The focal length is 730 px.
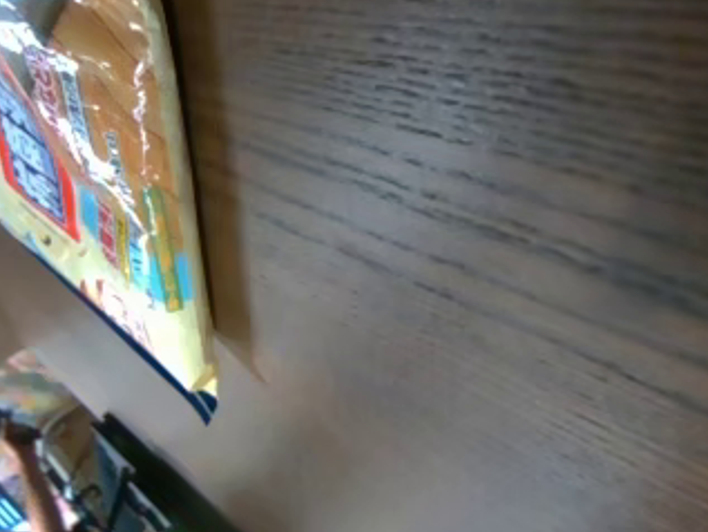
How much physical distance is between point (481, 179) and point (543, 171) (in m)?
0.014

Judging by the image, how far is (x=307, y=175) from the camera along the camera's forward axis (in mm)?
166

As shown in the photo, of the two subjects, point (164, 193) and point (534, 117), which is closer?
point (534, 117)

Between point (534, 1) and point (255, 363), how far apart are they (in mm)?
196

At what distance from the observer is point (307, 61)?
143 mm

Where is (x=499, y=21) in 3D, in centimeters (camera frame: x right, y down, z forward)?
(2.0, -3.4, 10.3)

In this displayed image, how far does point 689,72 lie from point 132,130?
148mm

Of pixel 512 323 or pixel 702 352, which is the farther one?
pixel 512 323

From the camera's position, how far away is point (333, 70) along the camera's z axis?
0.138m

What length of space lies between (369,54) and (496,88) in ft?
0.091

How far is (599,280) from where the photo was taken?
113 mm

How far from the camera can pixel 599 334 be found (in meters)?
0.120

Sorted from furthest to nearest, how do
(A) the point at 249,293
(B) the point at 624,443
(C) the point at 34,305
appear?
1. (C) the point at 34,305
2. (A) the point at 249,293
3. (B) the point at 624,443

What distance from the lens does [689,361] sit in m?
0.108

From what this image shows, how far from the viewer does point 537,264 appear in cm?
12.3

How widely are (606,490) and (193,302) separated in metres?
0.149

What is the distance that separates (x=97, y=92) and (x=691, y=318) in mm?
156

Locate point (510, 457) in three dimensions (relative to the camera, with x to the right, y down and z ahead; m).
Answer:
(0.036, 0.044, 0.164)

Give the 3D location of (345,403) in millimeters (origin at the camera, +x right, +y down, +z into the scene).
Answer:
(-3, 43, 222)

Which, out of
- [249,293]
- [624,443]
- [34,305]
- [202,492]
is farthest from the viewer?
[34,305]

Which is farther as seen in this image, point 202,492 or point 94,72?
point 202,492

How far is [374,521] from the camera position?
26.5 cm

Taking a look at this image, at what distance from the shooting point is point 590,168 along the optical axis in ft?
0.339
